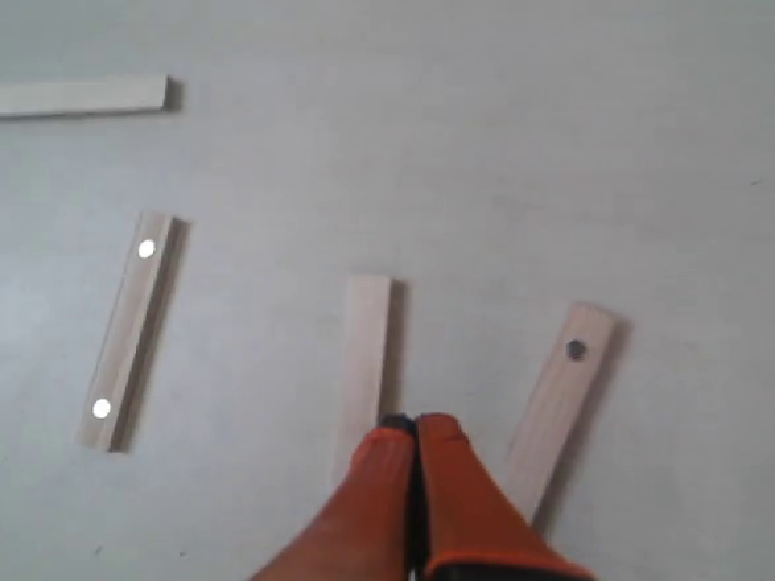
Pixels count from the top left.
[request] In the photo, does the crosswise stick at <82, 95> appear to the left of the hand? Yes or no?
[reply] Yes
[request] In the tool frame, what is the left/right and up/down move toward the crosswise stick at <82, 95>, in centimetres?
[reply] left by 16.7, up by 4.8
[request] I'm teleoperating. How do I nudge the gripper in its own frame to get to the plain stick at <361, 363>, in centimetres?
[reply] left by 2.3, down by 5.3, forward by 14.4
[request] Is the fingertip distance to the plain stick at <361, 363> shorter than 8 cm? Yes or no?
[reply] No
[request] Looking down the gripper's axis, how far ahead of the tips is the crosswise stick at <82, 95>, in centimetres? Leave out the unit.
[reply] 24.5
